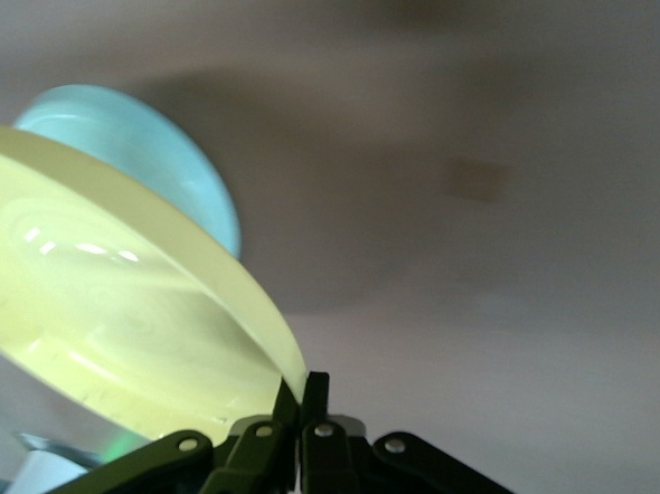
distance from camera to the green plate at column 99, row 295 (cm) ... 18.5
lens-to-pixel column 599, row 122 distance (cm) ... 19.5
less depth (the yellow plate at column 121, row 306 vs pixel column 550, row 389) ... yellow plate at column 121, row 306
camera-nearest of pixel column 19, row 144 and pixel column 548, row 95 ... pixel column 19, row 144
